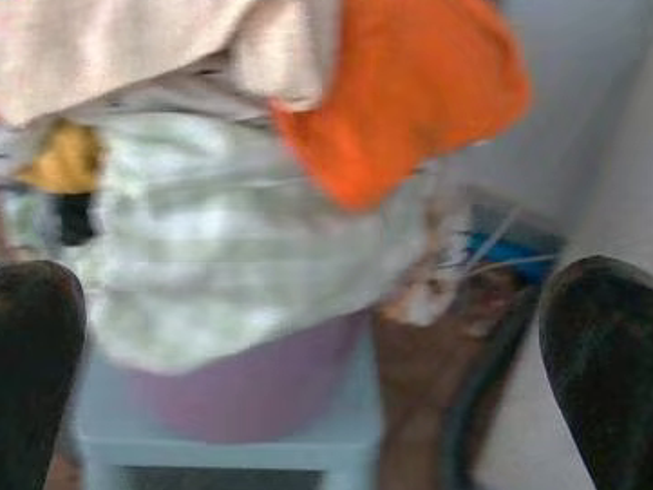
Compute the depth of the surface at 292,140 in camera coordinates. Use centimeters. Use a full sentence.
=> The camera is separated from the surface at 292,140 by 33.2 centimetres.
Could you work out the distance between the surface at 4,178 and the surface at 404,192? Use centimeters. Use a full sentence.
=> The distance of the surface at 4,178 from the surface at 404,192 is about 21.3 centimetres.
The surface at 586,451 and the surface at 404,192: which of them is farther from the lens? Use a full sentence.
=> Comparing the surface at 586,451 with the surface at 404,192, the object at greater depth is the surface at 404,192.
